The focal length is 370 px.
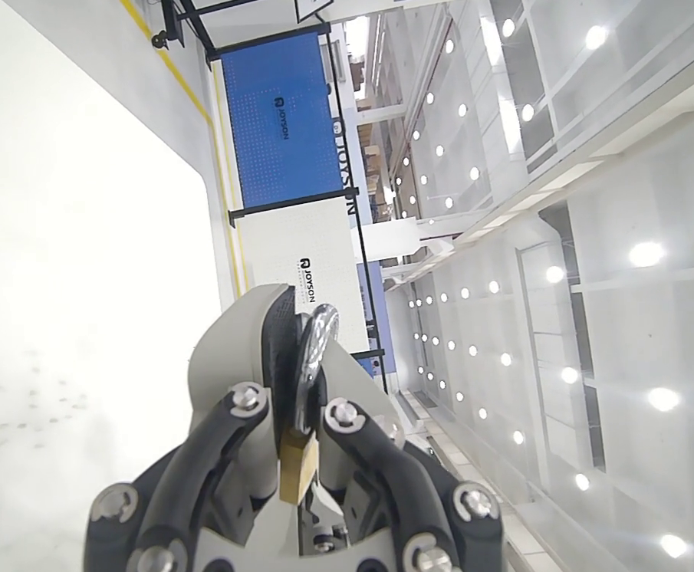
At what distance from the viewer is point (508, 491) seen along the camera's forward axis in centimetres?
574.8

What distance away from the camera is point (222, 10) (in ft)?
9.252

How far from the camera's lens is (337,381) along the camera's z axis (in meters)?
0.110

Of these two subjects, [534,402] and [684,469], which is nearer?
[684,469]

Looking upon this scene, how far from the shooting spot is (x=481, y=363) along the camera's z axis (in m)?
6.424

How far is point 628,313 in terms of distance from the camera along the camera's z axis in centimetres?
401.0

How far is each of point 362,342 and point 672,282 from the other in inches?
116.65

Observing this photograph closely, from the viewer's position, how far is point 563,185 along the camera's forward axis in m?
4.522

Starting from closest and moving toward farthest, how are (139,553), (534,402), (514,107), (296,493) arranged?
1. (139,553)
2. (296,493)
3. (514,107)
4. (534,402)

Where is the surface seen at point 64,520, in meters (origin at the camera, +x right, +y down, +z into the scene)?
(-0.221, 0.183, 0.240)

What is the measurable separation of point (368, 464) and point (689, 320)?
14.939 feet

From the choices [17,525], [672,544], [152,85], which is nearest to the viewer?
[17,525]

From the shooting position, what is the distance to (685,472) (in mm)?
3430

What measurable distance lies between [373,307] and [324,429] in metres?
3.082

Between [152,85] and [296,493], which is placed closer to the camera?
[296,493]

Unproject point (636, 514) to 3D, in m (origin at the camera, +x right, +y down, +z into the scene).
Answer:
(3.160, 2.460, 3.887)

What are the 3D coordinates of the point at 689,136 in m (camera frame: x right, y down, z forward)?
(2.933, -1.277, 3.352)

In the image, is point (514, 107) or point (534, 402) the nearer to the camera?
point (514, 107)

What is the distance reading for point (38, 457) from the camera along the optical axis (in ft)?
0.745

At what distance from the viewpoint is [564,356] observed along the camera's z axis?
4.814 m

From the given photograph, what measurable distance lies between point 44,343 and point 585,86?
16.382 ft

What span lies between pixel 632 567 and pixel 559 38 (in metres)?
5.786

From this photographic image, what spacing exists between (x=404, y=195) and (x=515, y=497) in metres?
5.368
